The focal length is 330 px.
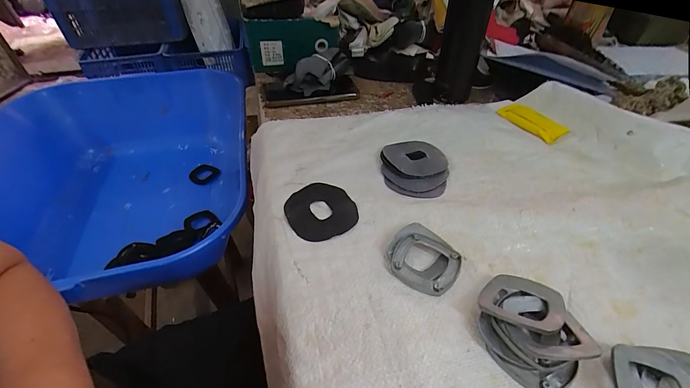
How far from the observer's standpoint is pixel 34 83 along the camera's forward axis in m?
2.041

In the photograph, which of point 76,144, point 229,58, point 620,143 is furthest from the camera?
point 229,58

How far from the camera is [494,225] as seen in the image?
0.361 metres

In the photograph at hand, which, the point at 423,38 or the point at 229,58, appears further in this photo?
the point at 229,58

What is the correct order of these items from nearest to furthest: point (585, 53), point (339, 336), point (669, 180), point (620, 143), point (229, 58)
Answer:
point (339, 336) → point (669, 180) → point (620, 143) → point (585, 53) → point (229, 58)

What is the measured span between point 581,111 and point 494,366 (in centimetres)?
45.3

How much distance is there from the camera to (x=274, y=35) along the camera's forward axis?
0.590m

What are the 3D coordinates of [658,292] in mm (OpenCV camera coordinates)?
(293, 92, 309)

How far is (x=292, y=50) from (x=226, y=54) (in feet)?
4.408

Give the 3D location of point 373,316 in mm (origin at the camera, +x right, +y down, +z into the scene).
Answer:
(25, 107, 289)

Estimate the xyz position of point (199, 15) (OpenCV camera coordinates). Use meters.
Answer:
(-0.748, -0.916, 1.688)

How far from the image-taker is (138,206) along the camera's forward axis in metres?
0.748

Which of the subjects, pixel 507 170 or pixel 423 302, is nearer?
pixel 423 302

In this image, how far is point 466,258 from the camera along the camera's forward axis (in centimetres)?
33.3

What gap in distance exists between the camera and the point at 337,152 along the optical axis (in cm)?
46.5

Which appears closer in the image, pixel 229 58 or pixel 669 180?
pixel 669 180

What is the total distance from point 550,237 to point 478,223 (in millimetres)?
75

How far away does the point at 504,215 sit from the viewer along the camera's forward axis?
37.2 centimetres

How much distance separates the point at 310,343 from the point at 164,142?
0.783 meters

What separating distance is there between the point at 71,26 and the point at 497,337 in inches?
90.58

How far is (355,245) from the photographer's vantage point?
0.346 metres

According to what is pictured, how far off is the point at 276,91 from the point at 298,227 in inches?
13.89

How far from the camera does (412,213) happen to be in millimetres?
375
